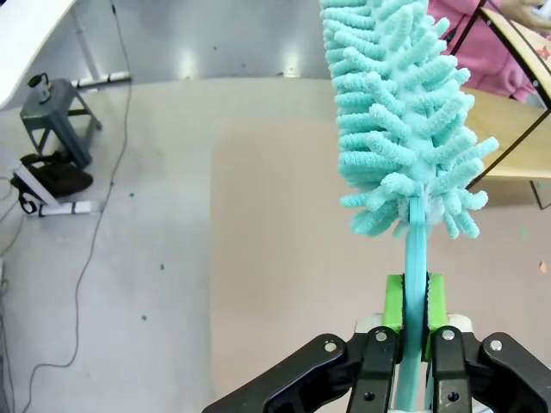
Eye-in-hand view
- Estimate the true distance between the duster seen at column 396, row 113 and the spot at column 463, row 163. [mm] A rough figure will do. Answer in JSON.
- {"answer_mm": 40}
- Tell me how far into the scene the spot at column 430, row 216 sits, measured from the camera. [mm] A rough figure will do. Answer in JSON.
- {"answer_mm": 138}
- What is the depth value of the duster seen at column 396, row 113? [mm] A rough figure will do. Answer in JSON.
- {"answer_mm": 138}
